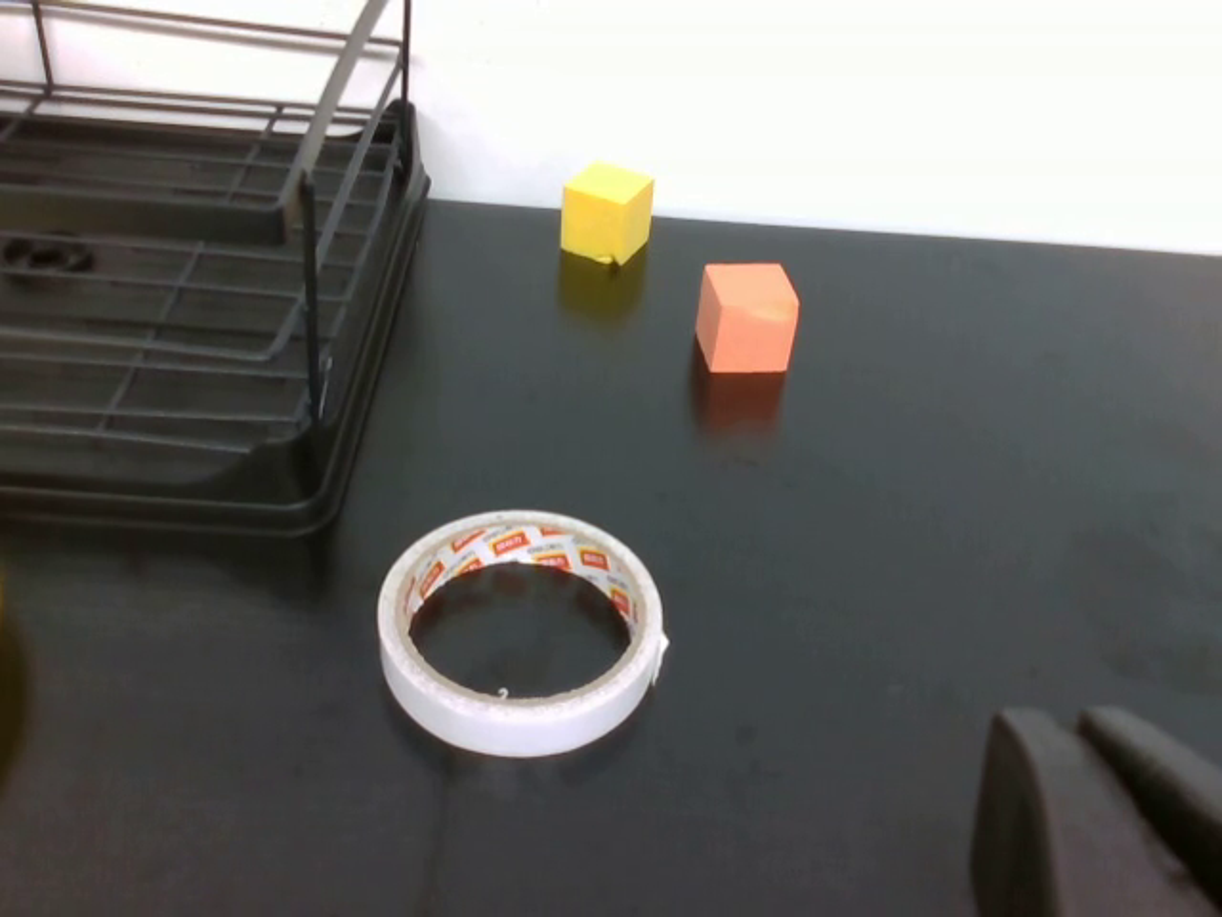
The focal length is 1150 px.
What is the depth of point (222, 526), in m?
0.415
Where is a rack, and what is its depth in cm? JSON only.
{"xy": [125, 211], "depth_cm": 33.9}
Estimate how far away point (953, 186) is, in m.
0.659
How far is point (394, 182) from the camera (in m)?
0.601
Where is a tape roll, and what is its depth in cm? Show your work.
Pixel: (510, 726)
Opposite edges: (382, 647), (662, 619)
Size in the image = √((662 - 382)² + (647 - 619)²) = 281 px
Actual size ≈ 9.1 cm
Depth = focal length · actual size / size in the image = 1150 · 9.1 / 281 = 37.2 cm
